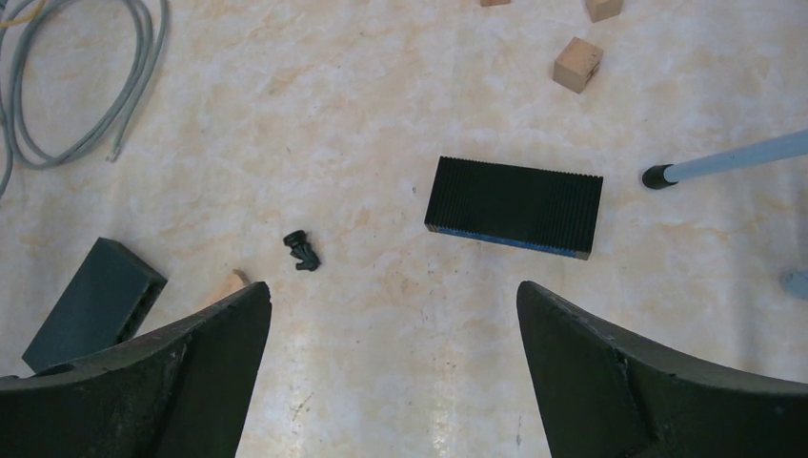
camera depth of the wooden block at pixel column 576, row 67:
36.1 centimetres
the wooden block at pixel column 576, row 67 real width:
3.4 centimetres
